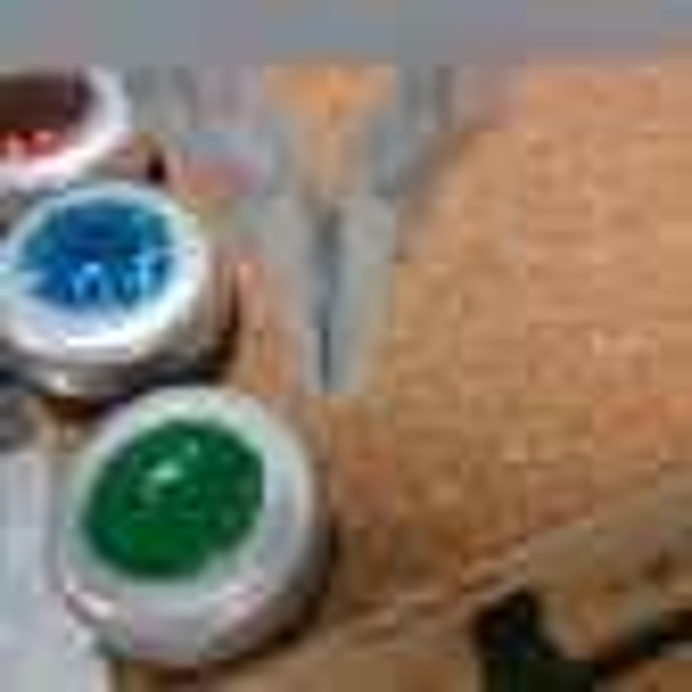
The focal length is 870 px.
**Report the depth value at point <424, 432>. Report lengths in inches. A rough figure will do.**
That's 10 inches.

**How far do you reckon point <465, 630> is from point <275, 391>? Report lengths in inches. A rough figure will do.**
roughly 4 inches

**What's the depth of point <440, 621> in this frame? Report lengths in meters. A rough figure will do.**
Estimated at 0.26 meters.

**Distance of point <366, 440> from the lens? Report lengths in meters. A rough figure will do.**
0.25 meters.

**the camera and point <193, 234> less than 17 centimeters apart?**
no

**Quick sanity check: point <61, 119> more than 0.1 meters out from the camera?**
yes

